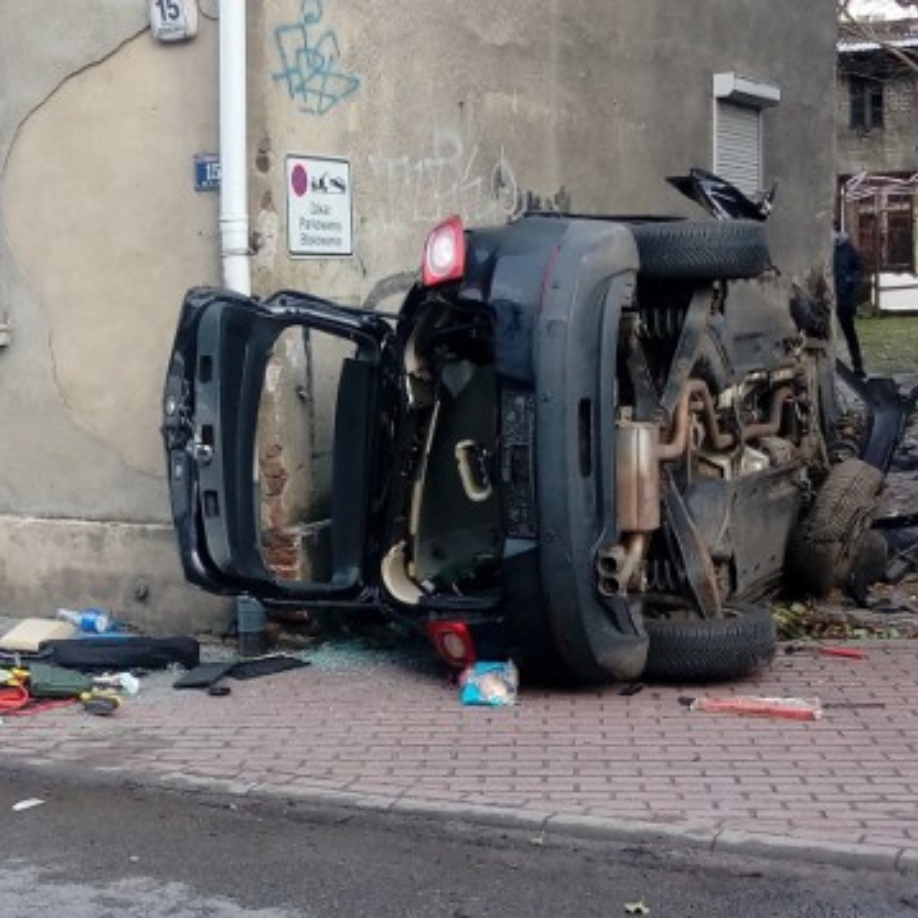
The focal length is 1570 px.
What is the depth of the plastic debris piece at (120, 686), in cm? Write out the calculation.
Opposite edges: (93, 684), (142, 686)
Real size ≈ 22.4 cm
Size in the image = √((142 - 93)² + (686 - 684)²) = 49 px
Distance = focal length · real size / size in the image = 1570 · 22.4 / 49 = 717.7 cm
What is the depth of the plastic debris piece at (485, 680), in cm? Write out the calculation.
Opposite edges: (458, 683), (519, 683)
Real size ≈ 25.1 cm
Size in the image = 519 - 458 = 61 px
Distance = focal length · real size / size in the image = 1570 · 25.1 / 61 = 646.0 cm
